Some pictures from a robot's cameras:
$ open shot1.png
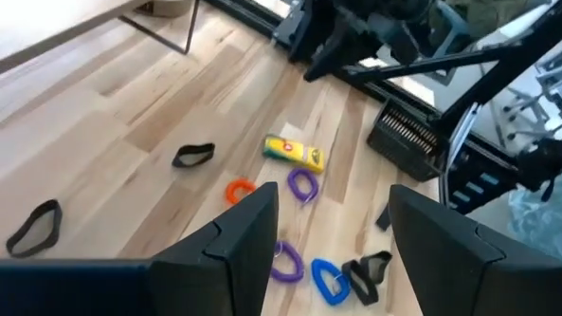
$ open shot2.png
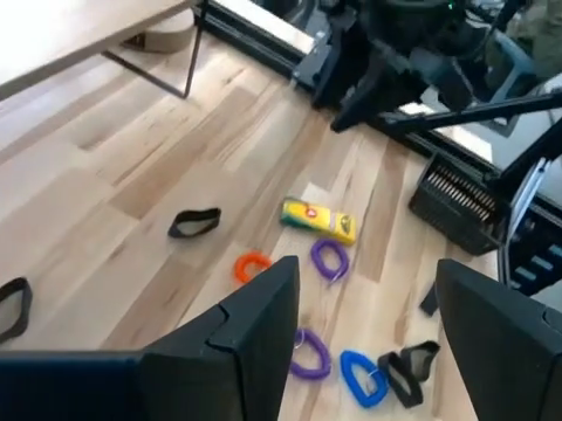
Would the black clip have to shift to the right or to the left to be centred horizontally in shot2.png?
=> Right
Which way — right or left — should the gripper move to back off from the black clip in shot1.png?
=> Right
